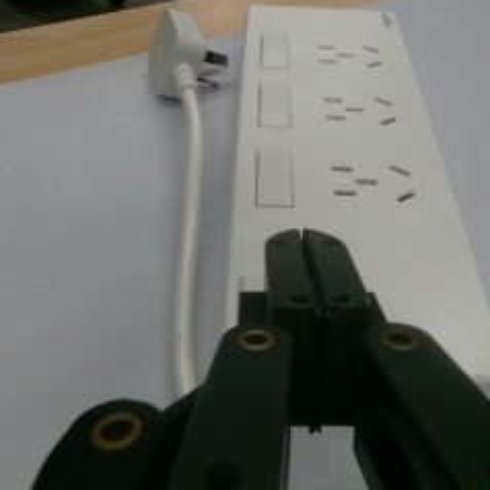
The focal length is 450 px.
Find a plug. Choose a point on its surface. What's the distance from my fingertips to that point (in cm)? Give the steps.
Where the fingertips would meet: pixel (293, 272), depth: about 11.4 cm
Plug: pixel (184, 60), depth: about 21.8 cm
Forward = object depth - fingertip depth = 21.8 - 11.4 = 10.4 cm
Right of the fingertips: about -4.5 cm
Down from the fingertips: about -9.7 cm
Total distance = sqrt(forward^2 + right^2 + down^2) = sqrt(10.4^2 + (-4.5)^2 + (-9.7)^2) = 14.9 cm
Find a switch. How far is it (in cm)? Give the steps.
Pixel: (274, 165)
Edges: (256, 178), (293, 178)
Size in the image = 293 - 256 = 37 px
Real size: about 1.4 cm
Distance from the camera = focal length * real size / size in the image = 450 * 1.4 / 37 = 17.0 cm
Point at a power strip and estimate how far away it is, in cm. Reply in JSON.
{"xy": [340, 176], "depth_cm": 17.4}
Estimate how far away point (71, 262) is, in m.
0.18
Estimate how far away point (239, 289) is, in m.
0.14
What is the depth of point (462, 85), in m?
0.26
